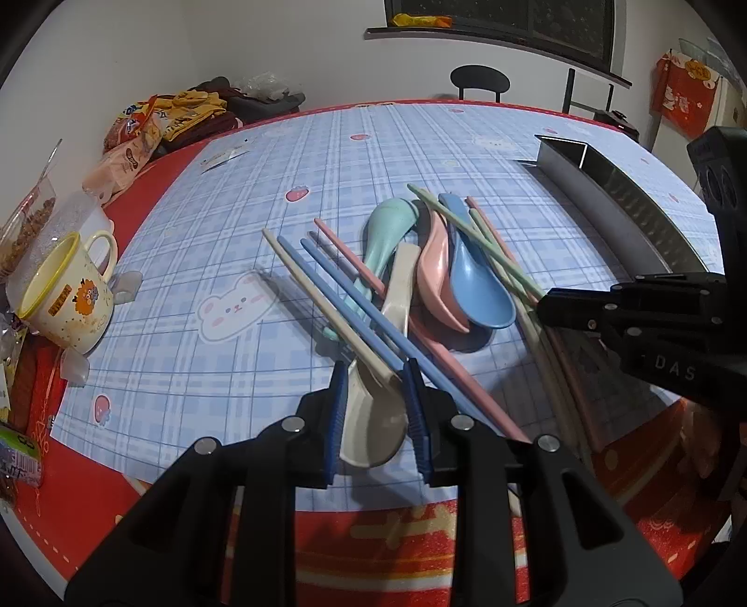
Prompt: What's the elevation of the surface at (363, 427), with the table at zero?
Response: 0.018 m

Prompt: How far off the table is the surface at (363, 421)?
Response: 0.017 m

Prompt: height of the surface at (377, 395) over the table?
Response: 0.016 m

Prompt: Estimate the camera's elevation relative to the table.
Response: 0.144 m

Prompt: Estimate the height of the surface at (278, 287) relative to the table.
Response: 0.000 m

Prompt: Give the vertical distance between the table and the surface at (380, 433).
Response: 0.018 m

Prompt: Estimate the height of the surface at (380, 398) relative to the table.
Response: 0.016 m

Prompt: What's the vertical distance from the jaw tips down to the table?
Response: 0.020 m

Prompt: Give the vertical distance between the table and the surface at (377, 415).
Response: 0.017 m

